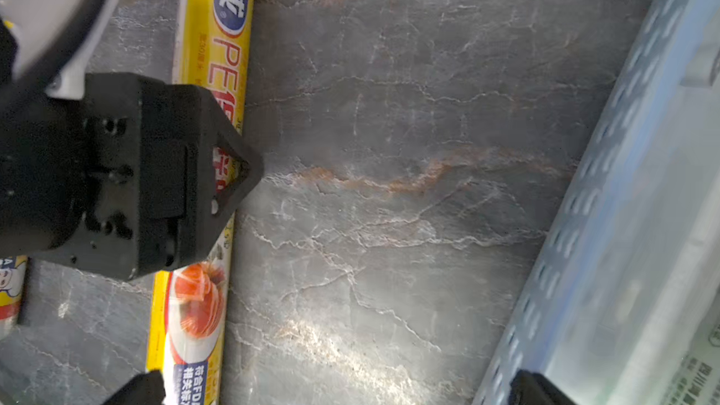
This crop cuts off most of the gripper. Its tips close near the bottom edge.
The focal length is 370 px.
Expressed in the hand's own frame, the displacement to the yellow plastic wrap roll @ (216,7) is 63mm left, 80mm up and 151mm forward.
